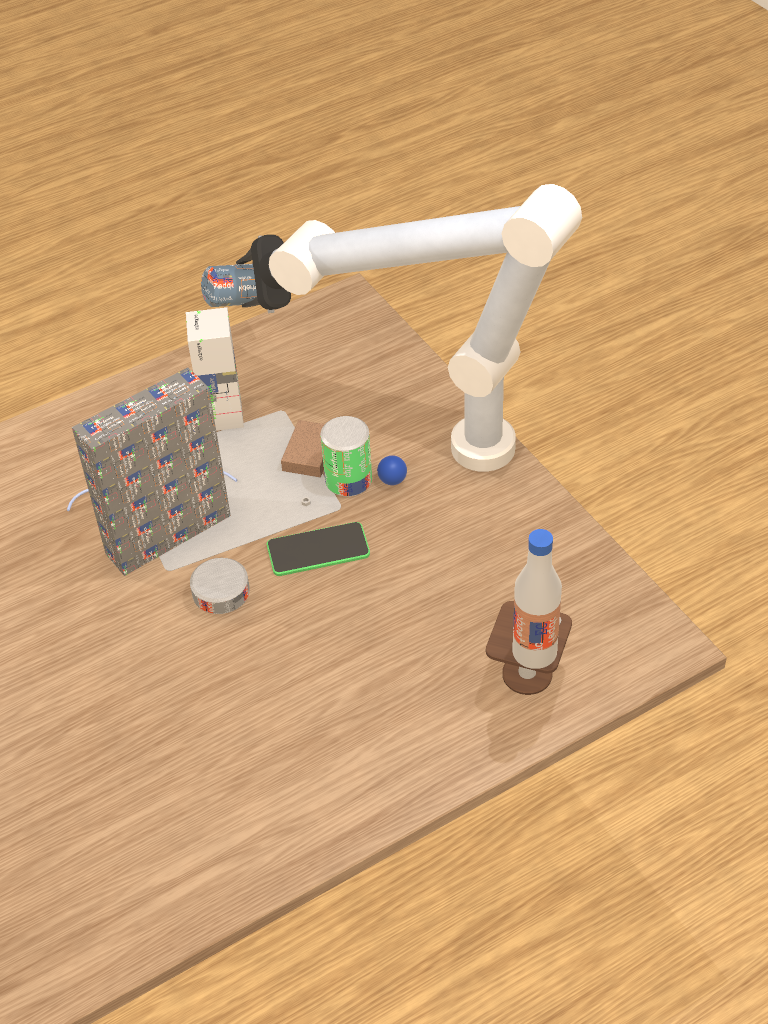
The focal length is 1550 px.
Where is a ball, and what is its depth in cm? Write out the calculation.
Pixel: (392, 470)
Opposite edges: (381, 460), (402, 480)
Size in the image = √((402 - 381)² + (480 - 460)²) = 29 px
True size ≈ 4.5 cm
Distance = focal length · true size / size in the image = 1550 · 4.5 / 29 = 240.5 cm
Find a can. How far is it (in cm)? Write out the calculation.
Pixel: (346, 456)
Opposite edges: (343, 416), (349, 495)
Size in the image = √((349 - 343)² + (495 - 416)²) = 79 px
True size ≈ 12.4 cm
Distance = focal length · true size / size in the image = 1550 · 12.4 / 79 = 243.3 cm
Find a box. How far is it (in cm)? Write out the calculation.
Pixel: (154, 470)
Opposite edges: (92, 504), (217, 439)
Size in the image = √((217 - 92)² + (504 - 439)²) = 141 px
True size ≈ 20.4 cm
Distance = focal length · true size / size in the image = 1550 · 20.4 / 141 = 224.3 cm
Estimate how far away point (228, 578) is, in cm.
226.9
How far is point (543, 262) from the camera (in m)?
2.069
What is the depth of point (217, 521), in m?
2.385
